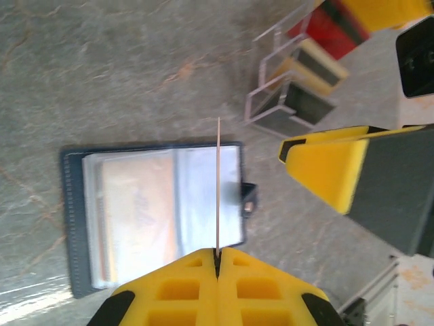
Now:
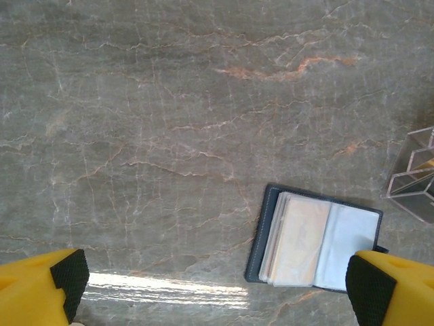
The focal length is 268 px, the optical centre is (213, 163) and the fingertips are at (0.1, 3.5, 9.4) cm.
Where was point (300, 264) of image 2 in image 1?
[152, 243]
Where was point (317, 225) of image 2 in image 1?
[160, 186]
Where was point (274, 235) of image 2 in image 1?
[96, 221]
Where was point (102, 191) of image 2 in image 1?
out of view
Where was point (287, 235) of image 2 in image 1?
[117, 214]
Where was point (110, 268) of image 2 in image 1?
out of view
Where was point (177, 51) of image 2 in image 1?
out of view
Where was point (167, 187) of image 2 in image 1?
out of view
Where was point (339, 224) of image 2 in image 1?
[192, 173]
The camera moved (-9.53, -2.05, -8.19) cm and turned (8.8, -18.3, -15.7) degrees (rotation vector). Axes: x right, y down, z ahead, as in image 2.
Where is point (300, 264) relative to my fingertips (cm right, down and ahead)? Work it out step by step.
In image 1: (152, 243)
Lens distortion: small
Corrected for the turn = (152, 243) rotated by (-8.8, 18.3, 15.7) degrees = (211, 278)
Parallax in x = 211 - 300 = -89 px
Pixels from centre = 211 - 213 = -2 px
Depth = (focal length * move right - pixels from centre * move ahead) / parallax = (268 * (-9.53) - (-2) * (-8.19)) / (-89) = (-2554.04 - 16.38) / (-89) = -2570.42 / (-89) = 28.9 cm
Right of the camera: about 9.5 cm
Down from the camera: about 11.0 cm
From the fingertips = (right, down, depth) - fingertips = (9.5, 11.0, 28.9) - (0.1, 3.5, 9.4) = (9.4, 7.5, 19.5) cm
Is that point where the fingertips would close? no
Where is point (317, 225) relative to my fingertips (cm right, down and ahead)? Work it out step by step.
In image 1: (160, 186)
Lens distortion: small
Corrected for the turn = (160, 186) rotated by (-8.8, 18.3, 15.7) degrees = (235, 224)
Parallax in x = 235 - 317 = -82 px
Pixels from centre = 235 - 213 = 22 px
Depth = (focal length * move right - pixels from centre * move ahead) / parallax = (268 * (-9.53) - 22 * (-8.19)) / (-82) = (-2554.04 - (-180.18)) / (-82) = -2373.86 / (-82) = 28.9 cm
Right of the camera = (x - centre x) * depth / focal length = (317 - 213) * 28.9 / 268 = 11.2 cm
Down from the camera = (y - centre y) * depth / focal length = (225 - 163) * 28.9 / 268 = 6.7 cm
From the fingertips = (right, down, depth) - fingertips = (11.2, 6.7, 28.9) - (0.1, 3.5, 9.4) = (11.1, 3.2, 19.5) cm
Is that point where the fingertips would close? no
